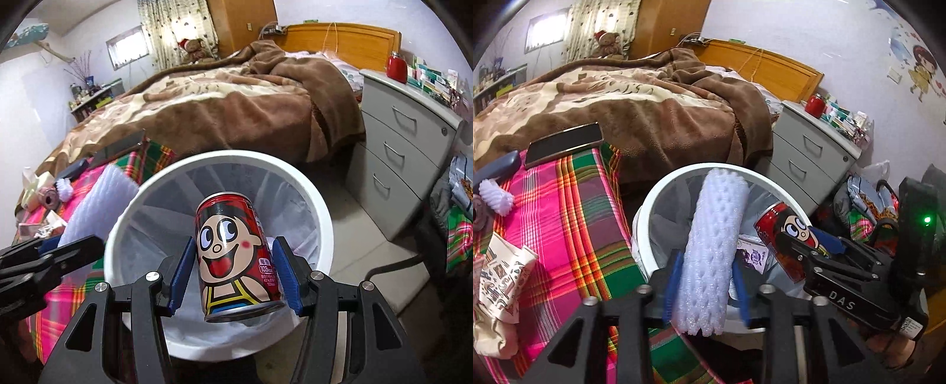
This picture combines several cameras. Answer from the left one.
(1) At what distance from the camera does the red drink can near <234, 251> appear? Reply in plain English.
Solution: The red drink can near <234, 251> has a depth from the camera of 9.7 centimeters.
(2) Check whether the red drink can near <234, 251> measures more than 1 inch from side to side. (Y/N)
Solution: Y.
